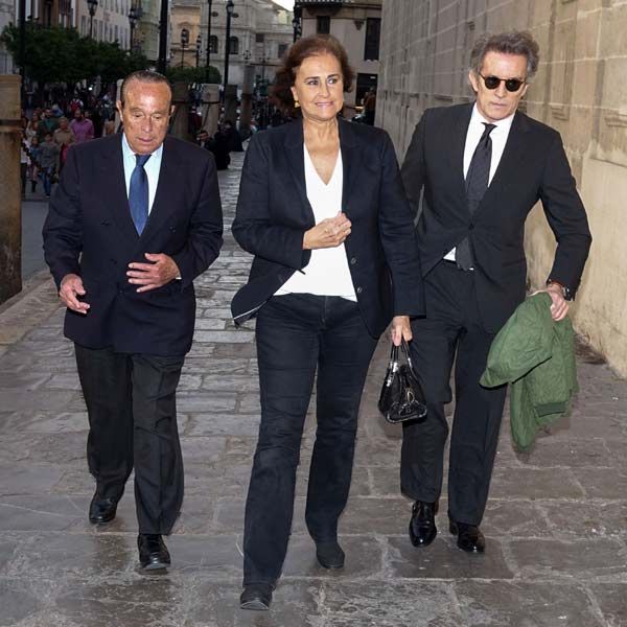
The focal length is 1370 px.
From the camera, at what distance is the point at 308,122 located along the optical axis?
15.6 feet

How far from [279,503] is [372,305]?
76cm

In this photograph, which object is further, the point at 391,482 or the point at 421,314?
the point at 391,482

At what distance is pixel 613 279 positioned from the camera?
9.89 meters

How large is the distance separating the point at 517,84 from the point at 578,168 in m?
7.22

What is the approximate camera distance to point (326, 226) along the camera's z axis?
4.53m

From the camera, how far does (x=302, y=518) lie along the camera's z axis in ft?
19.4

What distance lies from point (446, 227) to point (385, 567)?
1.33m

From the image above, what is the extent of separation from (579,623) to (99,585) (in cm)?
174

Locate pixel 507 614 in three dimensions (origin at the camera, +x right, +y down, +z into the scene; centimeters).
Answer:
(69, 107, 484)

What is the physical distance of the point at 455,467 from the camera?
5457mm

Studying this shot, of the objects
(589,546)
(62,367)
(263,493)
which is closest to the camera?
(263,493)

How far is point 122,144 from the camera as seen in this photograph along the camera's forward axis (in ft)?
17.0

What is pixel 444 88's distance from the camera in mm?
27500

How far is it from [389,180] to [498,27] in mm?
13682

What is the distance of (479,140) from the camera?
521 centimetres

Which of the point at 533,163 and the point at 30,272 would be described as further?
the point at 30,272

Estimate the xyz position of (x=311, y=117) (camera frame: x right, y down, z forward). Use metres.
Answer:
(-0.01, -0.67, 4.70)

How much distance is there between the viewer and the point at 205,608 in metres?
4.81

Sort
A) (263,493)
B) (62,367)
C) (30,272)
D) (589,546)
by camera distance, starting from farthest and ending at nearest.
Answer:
(30,272) → (62,367) → (589,546) → (263,493)

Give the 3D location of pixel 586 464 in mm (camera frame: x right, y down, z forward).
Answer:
(1392, 769, 6969)

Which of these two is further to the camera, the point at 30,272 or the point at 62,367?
the point at 30,272

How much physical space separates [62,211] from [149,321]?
54 cm
